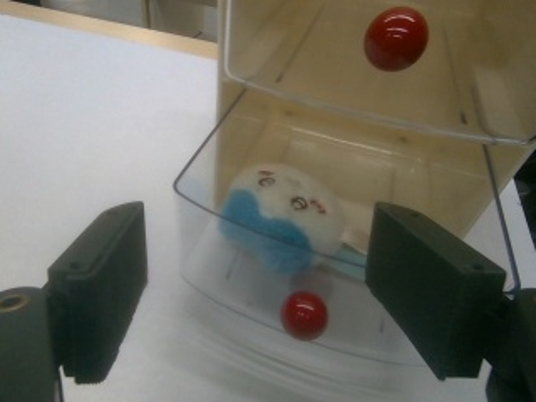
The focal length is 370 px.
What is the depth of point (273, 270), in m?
0.211
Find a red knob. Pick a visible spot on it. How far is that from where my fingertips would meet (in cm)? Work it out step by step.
Where the fingertips would meet: pixel (254, 222), depth ≈ 11.2 cm
Red knob: pixel (396, 39), depth ≈ 10.2 cm
Ahead = object depth − fingertip depth = 10.2 − 11.2 = -1.0 cm
Right of the fingertips ≈ 3.9 cm
Down from the fingertips ≈ -5.2 cm
Straight-line distance = √(ahead² + right² + down²) = √((-1.0)² + 3.9² + (-5.2)²) = 6.6 cm
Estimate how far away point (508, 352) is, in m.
0.060
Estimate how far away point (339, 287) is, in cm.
20.8
